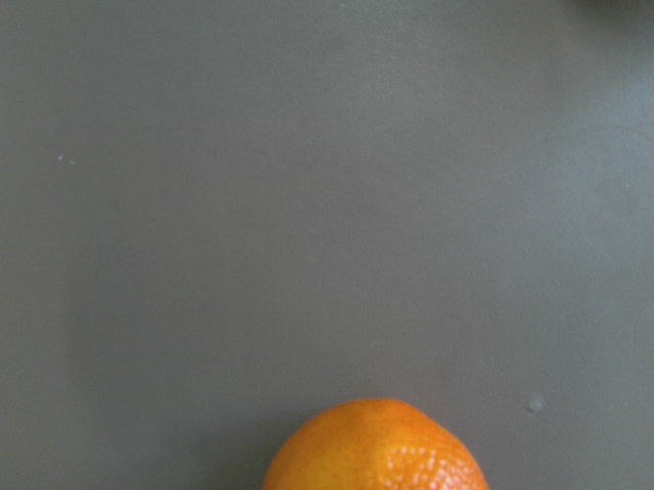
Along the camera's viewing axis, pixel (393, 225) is 7.3in out.
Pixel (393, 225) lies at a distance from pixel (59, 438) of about 5.9in.
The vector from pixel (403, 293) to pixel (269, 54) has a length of 4.3in.
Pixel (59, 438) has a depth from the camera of 7.0in.
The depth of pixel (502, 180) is 7.3in.
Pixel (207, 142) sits 7.4in from the camera.
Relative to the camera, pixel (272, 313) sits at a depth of 7.1in.
